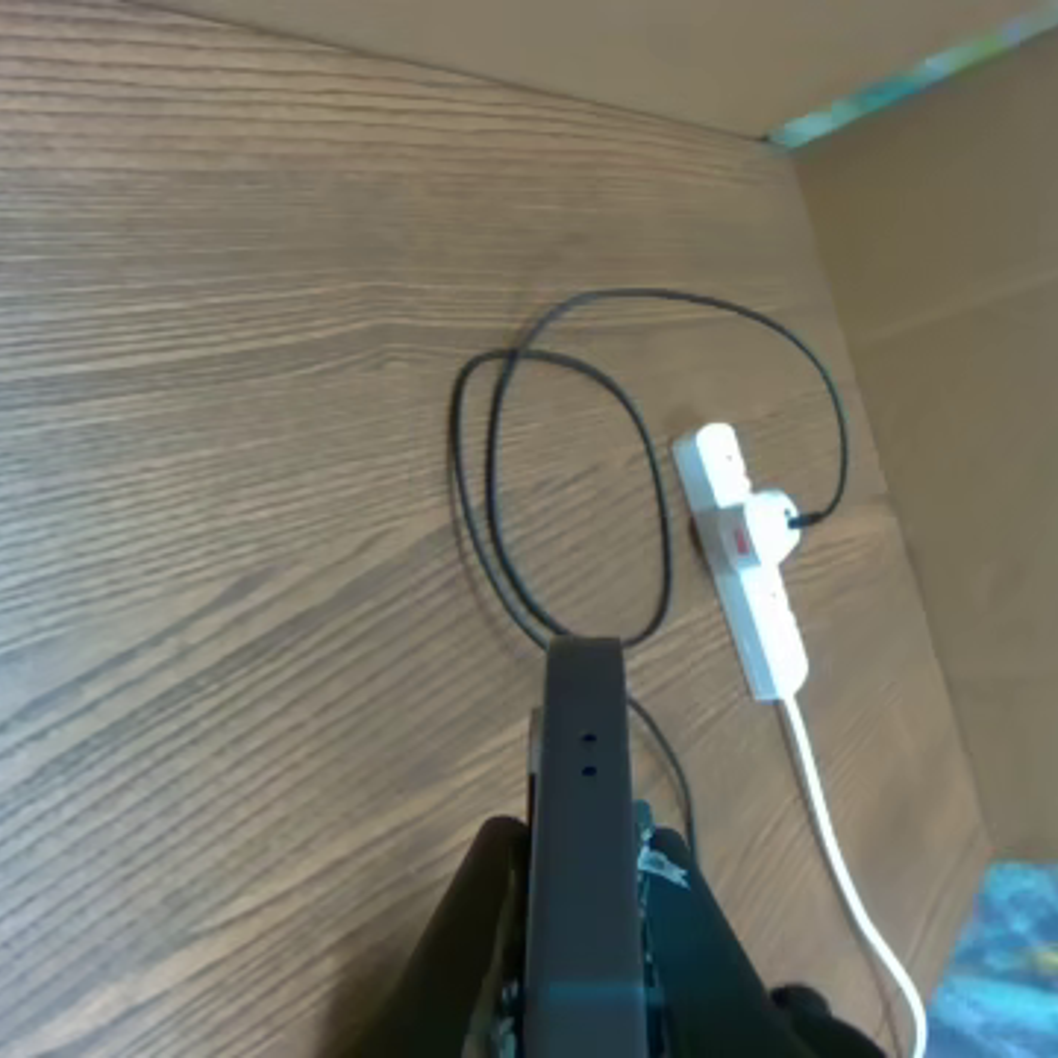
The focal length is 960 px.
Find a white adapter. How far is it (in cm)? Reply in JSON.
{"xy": [745, 518], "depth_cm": 66.9}
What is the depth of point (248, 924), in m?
0.37
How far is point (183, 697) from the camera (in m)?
0.37
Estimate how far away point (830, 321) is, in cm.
99.1
